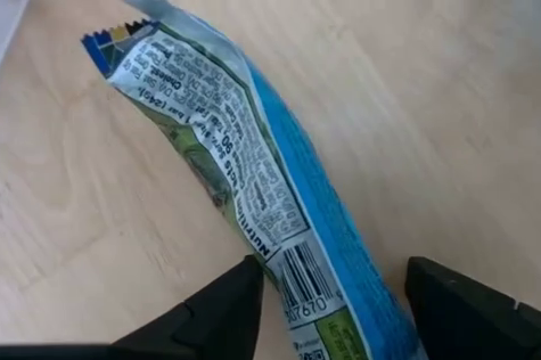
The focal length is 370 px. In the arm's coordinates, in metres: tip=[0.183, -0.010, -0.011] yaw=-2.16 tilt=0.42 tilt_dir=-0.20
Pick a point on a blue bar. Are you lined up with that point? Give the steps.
Blue bar: pixel (265, 217)
Where the gripper would land: (337, 269)
Offset right in the picture ≈ -0.014 m
Offset up in the picture ≈ 0.016 m
Picture right, in the arm's axes = (cos(yaw), sin(yaw)) = (cos(-2.16), sin(-2.16)) = (-0.556, -0.831)
Picture up, in the arm's axes = (-sin(yaw), cos(yaw)) = (0.831, -0.556)
Move = offset right × picture right + offset up × picture up = -0.014 × (-0.556, -0.831) + 0.016 × (0.831, -0.556) = (0.021, 0.003) m
New position = tip + move = (0.183, -0.010) + (0.021, 0.003) = (0.204, -0.007) m
Distance to move = √(0.021² + 0.003²) = 0.021 m
Lined up (within 0.02 m)? 0.021 ≥ 0.02, so no
